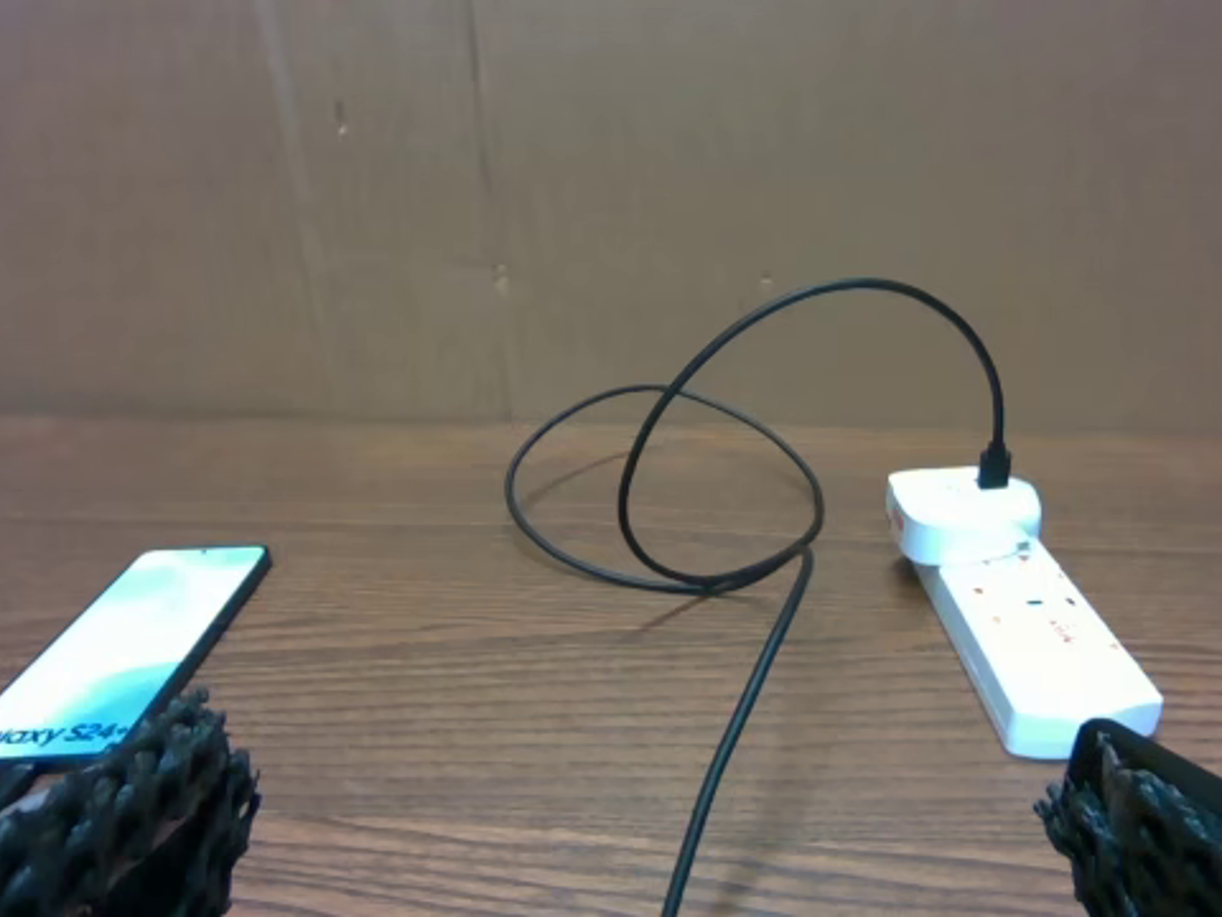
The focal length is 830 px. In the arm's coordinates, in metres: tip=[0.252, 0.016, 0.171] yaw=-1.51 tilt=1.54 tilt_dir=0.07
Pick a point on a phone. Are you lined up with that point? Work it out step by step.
Phone: at (123, 658)
Spot straight below the gripper: below the image
Gap right in the image ≈ -0.261 m
Gap up in the image ≈ 0.229 m
Image right, in the arm's axes = (cos(yaw), sin(yaw)) = (cos(-1.51), sin(-1.51)) = (0.061, -0.998)
Image up, in the arm's axes = (-sin(yaw), cos(yaw)) = (0.998, 0.061)
Move = gap right * image right + gap up * image up = -0.261 * (0.061, -0.998) + 0.229 * (0.998, 0.061) = (0.213, 0.274) m
Goal = tip + move = (0.252, 0.016) + (0.213, 0.274) = (0.465, 0.290) m
Length of the move = sqrt(0.213^2 + 0.274^2) = 0.347 m
Lined up (within 0.02 m)? 0.347 >= 0.02, so no
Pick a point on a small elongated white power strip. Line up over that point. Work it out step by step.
Small elongated white power strip: at (1057, 676)
Spot straight below the gripper: below the image
Gap right in the image ≈ 0.154 m
Gap up in the image ≈ 0.193 m
Image right, in the arm's axes = (cos(yaw), sin(yaw)) = (cos(-1.51), sin(-1.51)) = (0.061, -0.998)
Image up, in the arm's axes = (-sin(yaw), cos(yaw)) = (0.998, 0.061)
Move = gap right * image right + gap up * image up = 0.154 * (0.061, -0.998) + 0.193 * (0.998, 0.061) = (0.202, -0.142) m
Goal = tip + move = (0.252, 0.016) + (0.202, -0.142) = (0.454, -0.126) m
Length of the move = sqrt(0.202^2 + (-0.142)^2) = 0.247 m
Lined up to begin with (within 0.02 m)? 0.247 >= 0.02, so no
